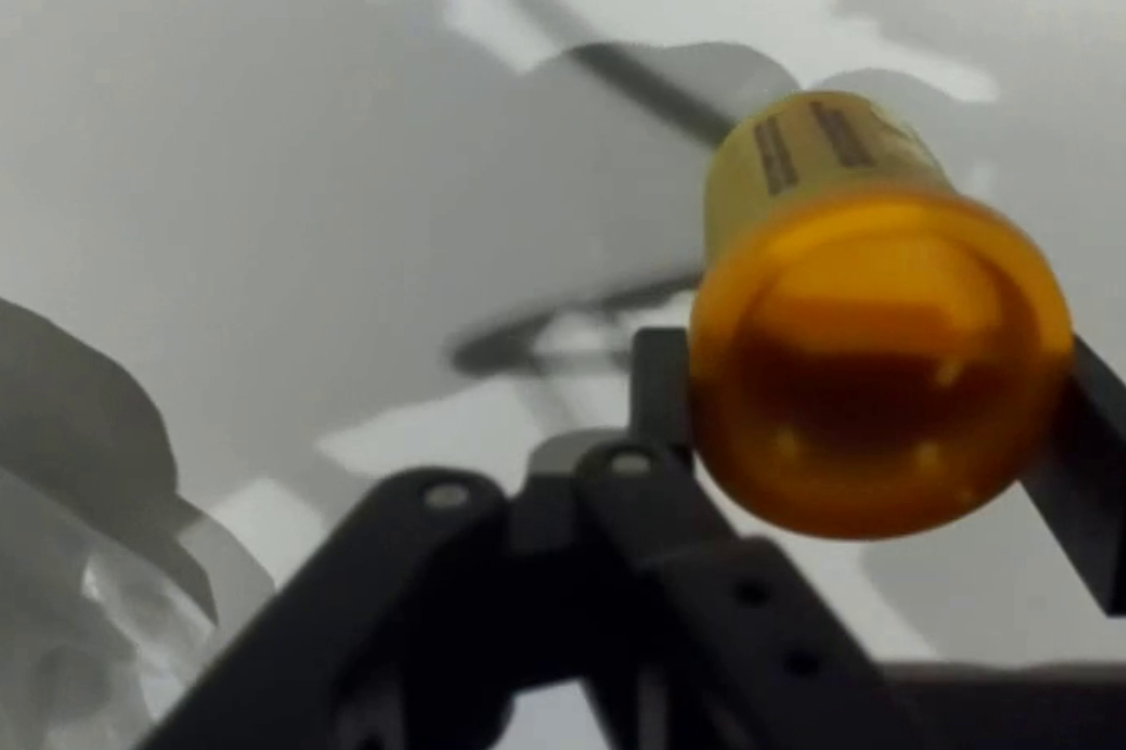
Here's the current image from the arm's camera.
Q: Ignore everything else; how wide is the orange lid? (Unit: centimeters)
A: I'd estimate 4.8 centimetres.
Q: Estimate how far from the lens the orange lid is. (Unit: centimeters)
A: Looks like 15.6 centimetres.
